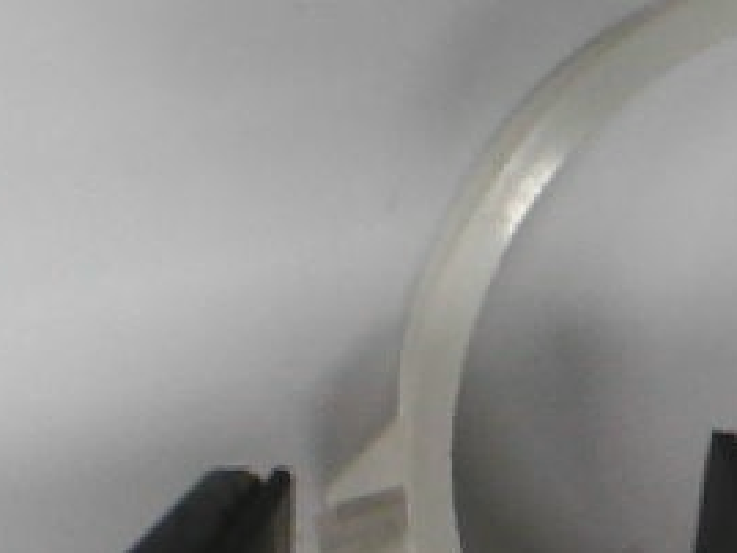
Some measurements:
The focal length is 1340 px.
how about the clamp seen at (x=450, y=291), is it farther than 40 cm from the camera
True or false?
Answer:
false
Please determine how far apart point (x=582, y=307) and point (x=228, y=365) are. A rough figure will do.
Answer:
4 cm
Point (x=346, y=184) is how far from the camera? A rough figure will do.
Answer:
17 cm
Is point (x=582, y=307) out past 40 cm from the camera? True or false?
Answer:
false
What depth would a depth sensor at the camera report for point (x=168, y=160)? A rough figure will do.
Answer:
17 cm
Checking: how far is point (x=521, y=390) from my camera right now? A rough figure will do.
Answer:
17 cm
